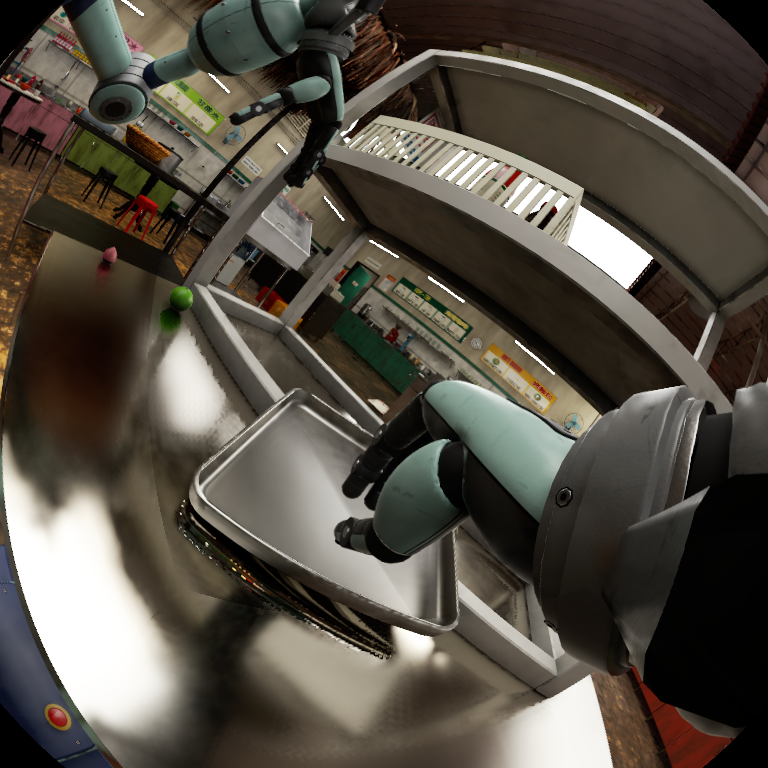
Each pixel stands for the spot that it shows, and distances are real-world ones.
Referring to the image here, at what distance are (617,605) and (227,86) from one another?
729.2 centimetres

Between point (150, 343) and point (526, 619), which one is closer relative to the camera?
point (150, 343)

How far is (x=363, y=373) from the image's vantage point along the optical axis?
6037 mm

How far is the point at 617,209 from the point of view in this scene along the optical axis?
1.408ft

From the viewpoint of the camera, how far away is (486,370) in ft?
22.159

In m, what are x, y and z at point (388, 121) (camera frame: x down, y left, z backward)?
(-0.457, -0.008, -0.383)

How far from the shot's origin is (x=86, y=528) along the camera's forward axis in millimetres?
86

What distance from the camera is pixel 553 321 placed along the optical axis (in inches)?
15.21

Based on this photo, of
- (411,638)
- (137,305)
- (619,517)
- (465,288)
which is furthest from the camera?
(465,288)

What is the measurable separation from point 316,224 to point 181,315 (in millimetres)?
8695

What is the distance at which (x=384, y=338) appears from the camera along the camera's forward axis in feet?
23.072

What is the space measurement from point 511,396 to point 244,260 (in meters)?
5.972

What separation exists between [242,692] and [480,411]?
0.559 ft

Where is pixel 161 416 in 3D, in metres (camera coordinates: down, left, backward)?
(0.027, 0.184, -0.200)

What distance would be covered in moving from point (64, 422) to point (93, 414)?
0.088 feet

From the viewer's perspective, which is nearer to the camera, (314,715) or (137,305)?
(314,715)

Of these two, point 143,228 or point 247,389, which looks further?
point 143,228

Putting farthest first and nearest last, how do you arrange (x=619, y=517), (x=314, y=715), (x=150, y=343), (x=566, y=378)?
(x=566, y=378) > (x=150, y=343) > (x=314, y=715) > (x=619, y=517)

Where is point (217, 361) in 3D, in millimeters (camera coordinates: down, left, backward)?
(-30, 219, -353)

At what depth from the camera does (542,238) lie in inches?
9.50

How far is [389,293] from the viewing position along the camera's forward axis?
310.82 inches

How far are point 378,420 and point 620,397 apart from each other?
43.7 cm

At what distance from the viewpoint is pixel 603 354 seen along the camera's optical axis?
331 millimetres
